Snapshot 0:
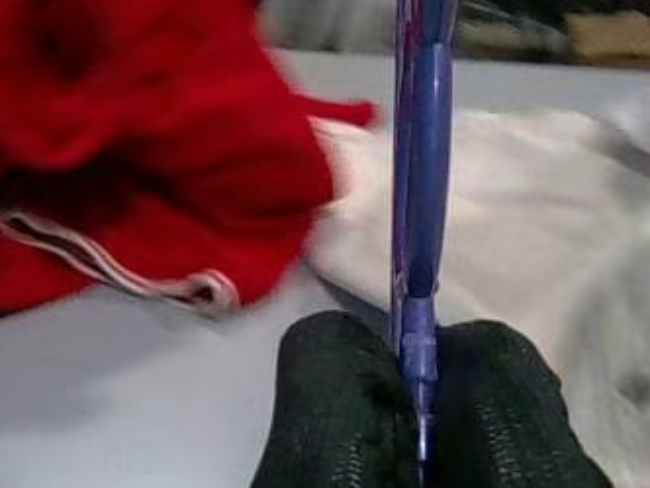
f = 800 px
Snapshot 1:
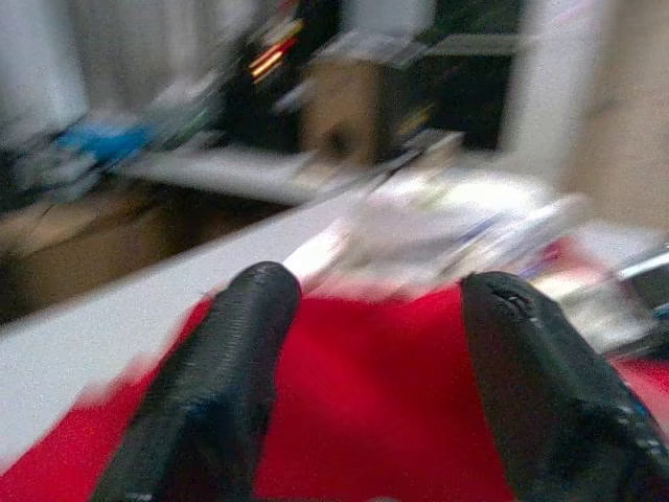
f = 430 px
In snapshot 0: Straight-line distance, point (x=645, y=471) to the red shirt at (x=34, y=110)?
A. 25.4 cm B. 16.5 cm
A
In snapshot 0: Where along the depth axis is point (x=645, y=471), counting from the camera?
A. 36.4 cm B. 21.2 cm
B
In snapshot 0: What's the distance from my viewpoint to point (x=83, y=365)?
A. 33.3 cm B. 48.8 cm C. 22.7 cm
A
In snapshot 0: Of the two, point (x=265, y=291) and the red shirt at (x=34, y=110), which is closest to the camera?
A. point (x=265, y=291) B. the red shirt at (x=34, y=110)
B
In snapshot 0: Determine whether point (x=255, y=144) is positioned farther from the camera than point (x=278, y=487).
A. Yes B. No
A
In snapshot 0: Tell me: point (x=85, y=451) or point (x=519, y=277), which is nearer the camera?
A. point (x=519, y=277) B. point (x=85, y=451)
B
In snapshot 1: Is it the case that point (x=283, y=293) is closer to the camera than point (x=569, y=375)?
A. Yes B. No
B
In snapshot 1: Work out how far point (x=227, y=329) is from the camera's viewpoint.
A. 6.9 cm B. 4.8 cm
A
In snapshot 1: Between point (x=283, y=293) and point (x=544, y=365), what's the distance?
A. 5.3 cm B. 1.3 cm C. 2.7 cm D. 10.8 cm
A
